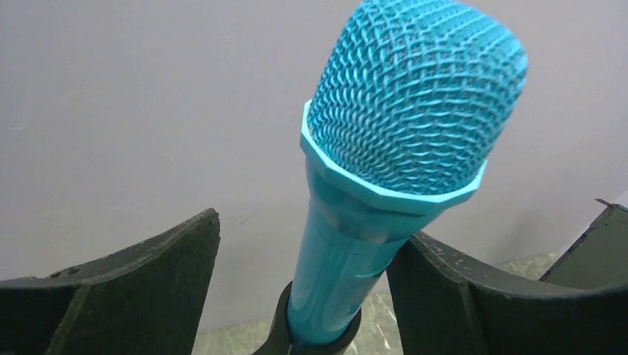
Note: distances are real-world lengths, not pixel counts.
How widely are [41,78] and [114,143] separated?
2.39 inches

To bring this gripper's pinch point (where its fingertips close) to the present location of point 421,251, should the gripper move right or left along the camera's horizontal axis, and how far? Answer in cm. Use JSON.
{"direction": "right", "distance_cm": 3.9}

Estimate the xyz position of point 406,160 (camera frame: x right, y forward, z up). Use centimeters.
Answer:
(2.2, 7.5, 0.5)

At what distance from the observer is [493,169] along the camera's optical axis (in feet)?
1.57

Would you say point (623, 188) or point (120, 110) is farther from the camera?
point (623, 188)

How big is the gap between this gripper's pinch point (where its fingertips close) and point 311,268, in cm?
3.7

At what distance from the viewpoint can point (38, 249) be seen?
0.28m

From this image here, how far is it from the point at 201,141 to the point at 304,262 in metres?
0.19

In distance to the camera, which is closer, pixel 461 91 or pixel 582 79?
pixel 461 91

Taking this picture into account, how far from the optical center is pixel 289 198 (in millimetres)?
359

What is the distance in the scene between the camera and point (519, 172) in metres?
0.51

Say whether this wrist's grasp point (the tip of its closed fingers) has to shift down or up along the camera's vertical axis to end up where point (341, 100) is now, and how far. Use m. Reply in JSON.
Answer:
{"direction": "up", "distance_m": 0.036}

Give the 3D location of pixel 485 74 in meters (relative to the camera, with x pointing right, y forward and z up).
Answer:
(0.037, 0.067, 0.022)

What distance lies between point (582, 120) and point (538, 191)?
0.15 m

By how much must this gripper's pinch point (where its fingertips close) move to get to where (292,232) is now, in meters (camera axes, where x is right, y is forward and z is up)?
(-0.020, 0.250, -0.049)

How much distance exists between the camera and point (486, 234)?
62.2cm

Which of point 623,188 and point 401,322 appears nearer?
point 401,322

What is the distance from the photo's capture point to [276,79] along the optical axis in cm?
26.5

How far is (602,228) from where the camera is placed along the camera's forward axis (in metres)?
0.47

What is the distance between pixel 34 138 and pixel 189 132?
0.10 m

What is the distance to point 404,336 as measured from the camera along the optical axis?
0.11 meters

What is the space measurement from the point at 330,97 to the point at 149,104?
210mm

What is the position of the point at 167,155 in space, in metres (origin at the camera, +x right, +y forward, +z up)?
(-0.125, 0.273, 0.020)

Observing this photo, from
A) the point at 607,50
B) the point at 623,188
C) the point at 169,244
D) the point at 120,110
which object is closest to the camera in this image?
the point at 169,244

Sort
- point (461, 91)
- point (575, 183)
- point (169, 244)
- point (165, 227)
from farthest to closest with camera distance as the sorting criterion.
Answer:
point (575, 183)
point (165, 227)
point (169, 244)
point (461, 91)

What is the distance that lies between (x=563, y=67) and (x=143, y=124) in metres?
0.47

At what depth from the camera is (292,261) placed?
0.44 meters
